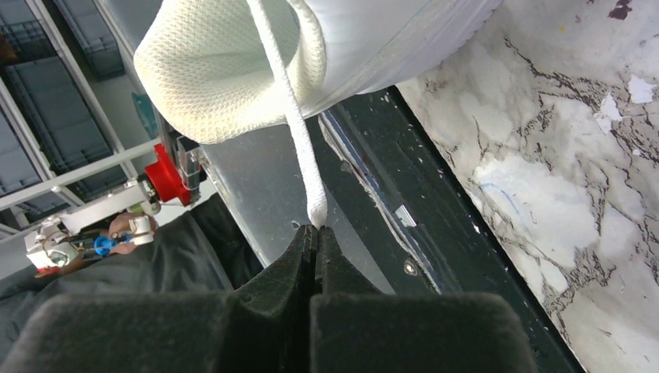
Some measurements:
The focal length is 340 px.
Depth of pixel [528, 144] from the viewer?
[1] 227 millimetres
[2] 138 millimetres
2
Could you tell me how far apart pixel [528, 144] and pixel [198, 37] really are?
[1] 133 millimetres
[2] 215 millimetres
[3] 82 millimetres
1
does pixel [542, 26] exceed 69 millimetres in distance from the camera
[1] No
[2] Yes
2
I want to know how far pixel [198, 37] is from the camera.
[1] 48 millimetres
[2] 31 millimetres
[3] 75 millimetres
[4] 115 millimetres
4
Please compute the straight-line distance between pixel [611, 279] and pixel [123, 137].
[1] 4153 millimetres
[2] 1255 millimetres
[3] 690 millimetres
[4] 2283 millimetres
4
Which of pixel [548, 285] or pixel [123, 137] is the shorter distance from the camera?
[1] pixel [548, 285]
[2] pixel [123, 137]
1
What is the distance between the camera and pixel [611, 279]?
[1] 136 millimetres
[2] 197 millimetres
[3] 416 millimetres
[4] 287 millimetres
1
